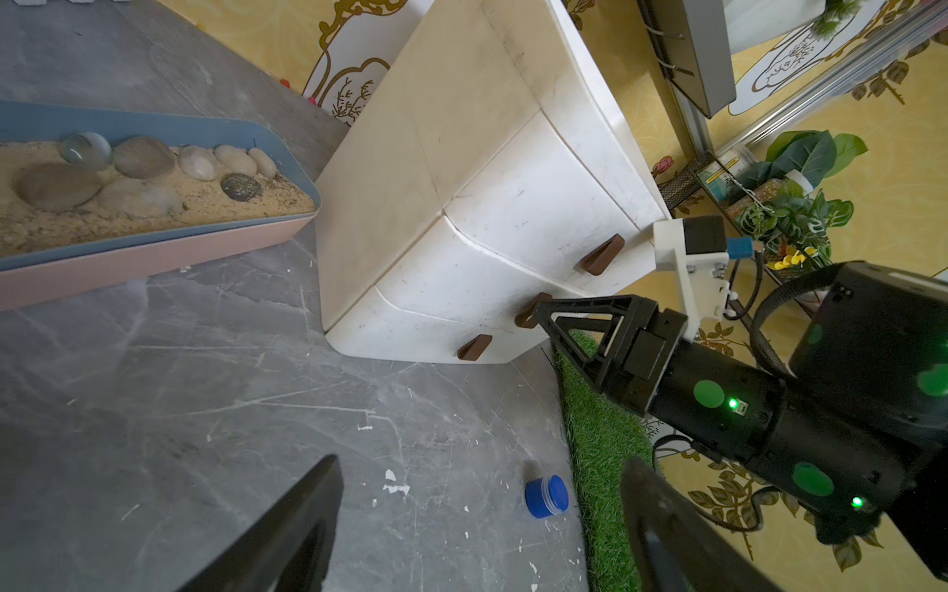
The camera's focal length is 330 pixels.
true width of the blue paint can: 0.04 meters
the blue paint can range from camera: 0.34 meters
